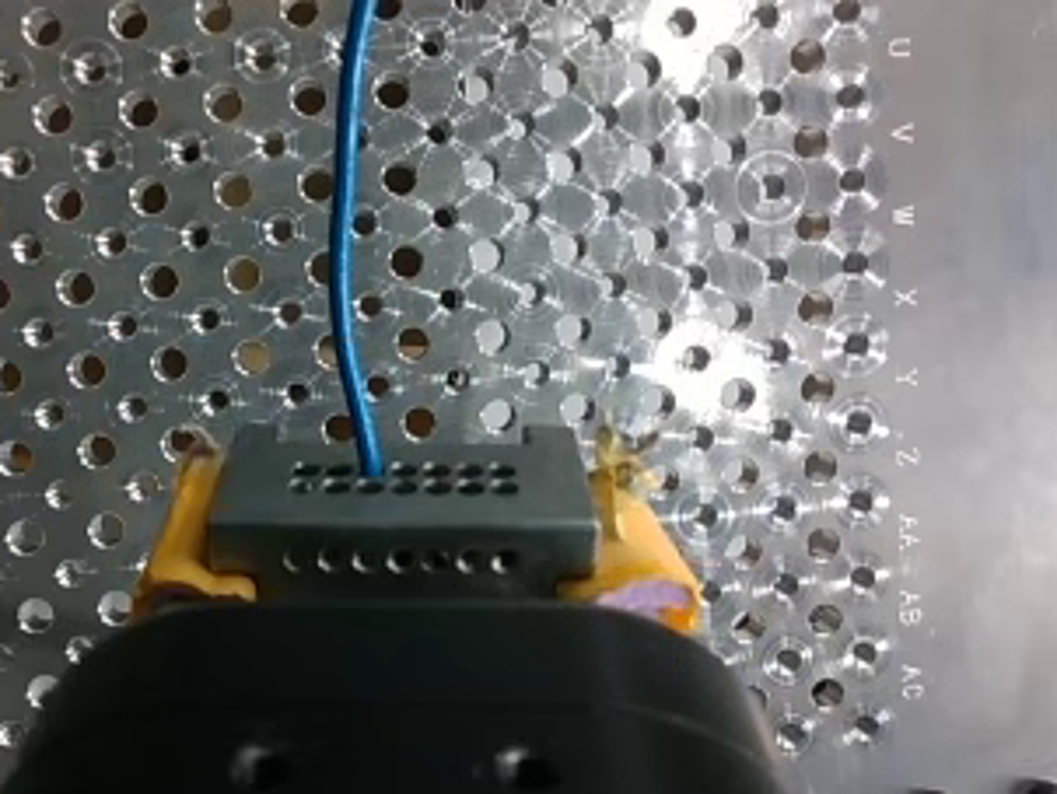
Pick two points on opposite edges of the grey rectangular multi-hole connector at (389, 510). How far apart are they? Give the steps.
Real size ≈ 4.1 cm
Opposite edges: (215, 510), (593, 510)
Size in pixels = 593 - 215 = 378 px
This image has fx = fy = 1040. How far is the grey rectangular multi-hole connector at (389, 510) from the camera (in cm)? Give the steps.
Depth = focal length × real size / size in pixels = 1040 × 4.1 / 378 = 11.3 cm
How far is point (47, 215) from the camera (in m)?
0.25
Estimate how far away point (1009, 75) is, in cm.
25.6
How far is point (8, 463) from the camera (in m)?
0.26
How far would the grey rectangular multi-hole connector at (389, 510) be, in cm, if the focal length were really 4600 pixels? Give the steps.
Depth = focal length × real size / size in pixels = 4600 × 4.1 / 378 = 49.9 cm
